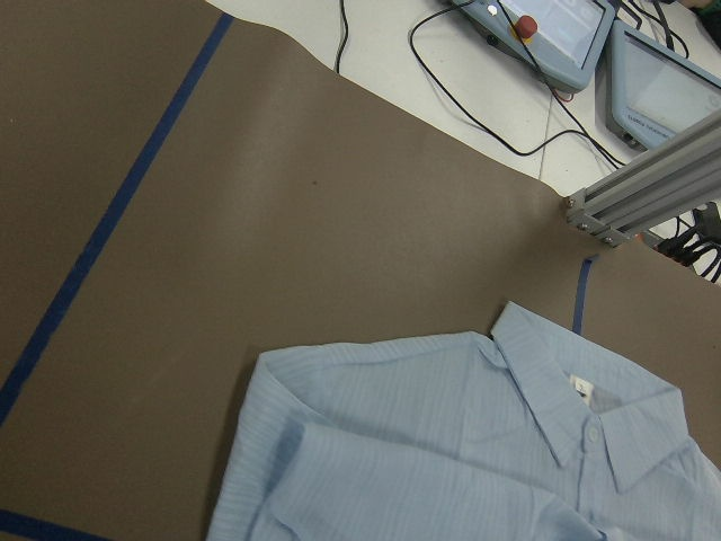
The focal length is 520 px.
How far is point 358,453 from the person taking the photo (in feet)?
1.207

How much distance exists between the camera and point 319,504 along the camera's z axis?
0.347 meters

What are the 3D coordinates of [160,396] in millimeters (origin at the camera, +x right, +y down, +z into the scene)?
(-127, 77, 331)

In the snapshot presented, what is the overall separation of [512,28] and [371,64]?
0.738 ft

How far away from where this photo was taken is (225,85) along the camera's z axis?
424 millimetres

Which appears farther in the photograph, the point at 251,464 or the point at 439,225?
the point at 439,225

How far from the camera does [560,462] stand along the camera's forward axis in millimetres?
430

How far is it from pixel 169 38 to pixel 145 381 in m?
0.270

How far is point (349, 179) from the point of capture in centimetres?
44.2

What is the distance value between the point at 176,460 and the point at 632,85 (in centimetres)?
82.1

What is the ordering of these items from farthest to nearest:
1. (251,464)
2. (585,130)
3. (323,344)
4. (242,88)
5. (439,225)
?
1. (585,130)
2. (439,225)
3. (242,88)
4. (323,344)
5. (251,464)

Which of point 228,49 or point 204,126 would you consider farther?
point 228,49

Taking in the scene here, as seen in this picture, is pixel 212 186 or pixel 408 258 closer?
pixel 212 186

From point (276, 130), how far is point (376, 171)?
0.301ft

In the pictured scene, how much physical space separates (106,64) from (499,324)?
1.219 ft

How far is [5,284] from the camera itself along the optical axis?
0.316 m

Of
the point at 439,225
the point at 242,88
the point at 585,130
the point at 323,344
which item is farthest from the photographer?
the point at 585,130

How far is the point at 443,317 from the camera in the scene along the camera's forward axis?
1.422ft

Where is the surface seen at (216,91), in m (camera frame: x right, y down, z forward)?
(-0.115, -0.145, 0.418)

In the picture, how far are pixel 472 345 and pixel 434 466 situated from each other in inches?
4.05

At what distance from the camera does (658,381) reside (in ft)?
1.640

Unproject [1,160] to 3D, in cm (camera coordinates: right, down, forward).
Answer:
(-23.2, -7.3, 33.7)

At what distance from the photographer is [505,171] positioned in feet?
1.695
